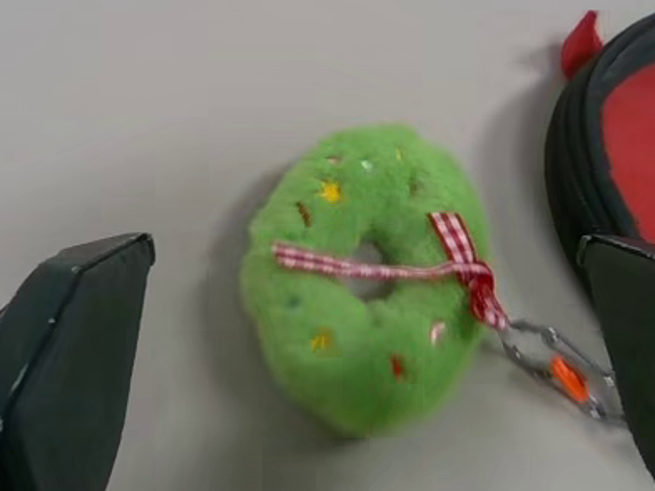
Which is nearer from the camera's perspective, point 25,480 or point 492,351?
point 25,480

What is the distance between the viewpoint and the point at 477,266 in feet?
0.467

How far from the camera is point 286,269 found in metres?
0.135

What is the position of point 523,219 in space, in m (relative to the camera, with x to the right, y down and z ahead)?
(0.052, -0.007, 0.174)

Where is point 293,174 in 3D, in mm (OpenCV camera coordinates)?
(-8, -16, 149)

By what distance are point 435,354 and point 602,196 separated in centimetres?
6.3

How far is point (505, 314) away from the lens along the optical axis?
0.149 metres

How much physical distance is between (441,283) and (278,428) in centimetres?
4.5

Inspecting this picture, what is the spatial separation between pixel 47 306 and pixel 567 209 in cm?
13.4

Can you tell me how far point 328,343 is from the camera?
0.127 m

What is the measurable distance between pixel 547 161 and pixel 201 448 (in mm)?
117

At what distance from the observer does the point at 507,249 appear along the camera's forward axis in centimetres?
16.8

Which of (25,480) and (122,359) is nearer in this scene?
(25,480)

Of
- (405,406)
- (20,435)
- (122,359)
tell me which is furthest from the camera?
(405,406)

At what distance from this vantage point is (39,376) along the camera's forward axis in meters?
0.064

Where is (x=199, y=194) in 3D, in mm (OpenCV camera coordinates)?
(-32, -13, 162)

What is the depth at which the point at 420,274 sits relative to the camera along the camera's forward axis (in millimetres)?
140

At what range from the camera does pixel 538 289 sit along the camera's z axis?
0.529ft

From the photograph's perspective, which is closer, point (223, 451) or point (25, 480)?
point (25, 480)

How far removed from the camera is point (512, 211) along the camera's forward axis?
6.90 inches

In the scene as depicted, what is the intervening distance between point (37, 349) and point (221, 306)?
0.083 meters

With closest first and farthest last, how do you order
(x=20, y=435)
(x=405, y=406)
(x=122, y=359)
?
(x=20, y=435), (x=122, y=359), (x=405, y=406)

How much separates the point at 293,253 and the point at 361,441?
0.040m
